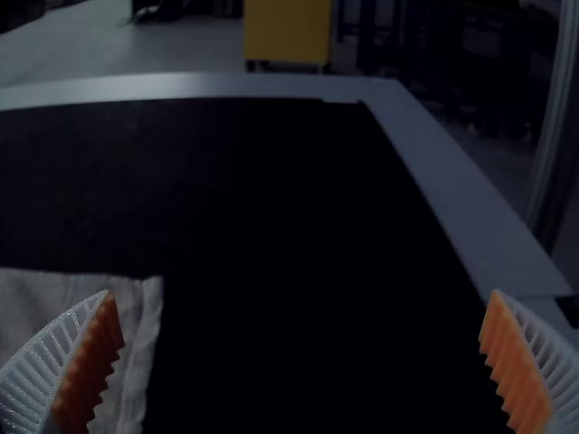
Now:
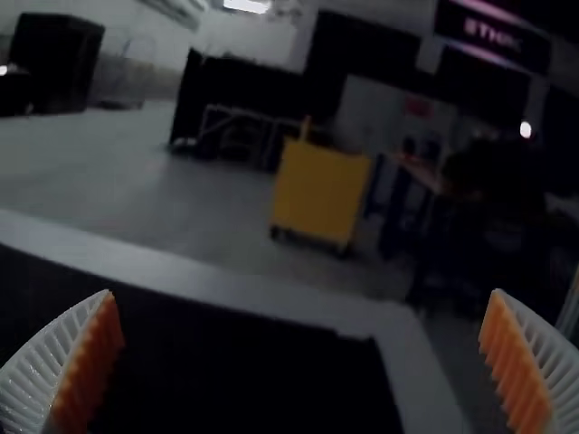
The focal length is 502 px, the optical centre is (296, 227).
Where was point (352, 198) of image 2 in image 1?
[322, 20]
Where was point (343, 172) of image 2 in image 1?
out of view
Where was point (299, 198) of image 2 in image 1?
[269, 30]
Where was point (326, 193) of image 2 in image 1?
[295, 21]
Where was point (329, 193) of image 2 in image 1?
[298, 20]
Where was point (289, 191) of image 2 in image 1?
[258, 25]
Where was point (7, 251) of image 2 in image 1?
out of view
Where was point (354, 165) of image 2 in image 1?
out of view
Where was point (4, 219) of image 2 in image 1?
out of view
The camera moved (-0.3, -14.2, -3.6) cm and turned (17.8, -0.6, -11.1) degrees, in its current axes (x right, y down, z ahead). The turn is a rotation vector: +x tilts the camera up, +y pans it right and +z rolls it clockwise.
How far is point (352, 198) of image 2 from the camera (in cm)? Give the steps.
Match in image 1: (322, 20)
Lens distortion: too large to triangulate
Estimated depth ≈ 385.3 cm
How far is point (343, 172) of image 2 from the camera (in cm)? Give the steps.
Match in image 1: out of view, so can't triangulate
Estimated depth ≈ 383.0 cm
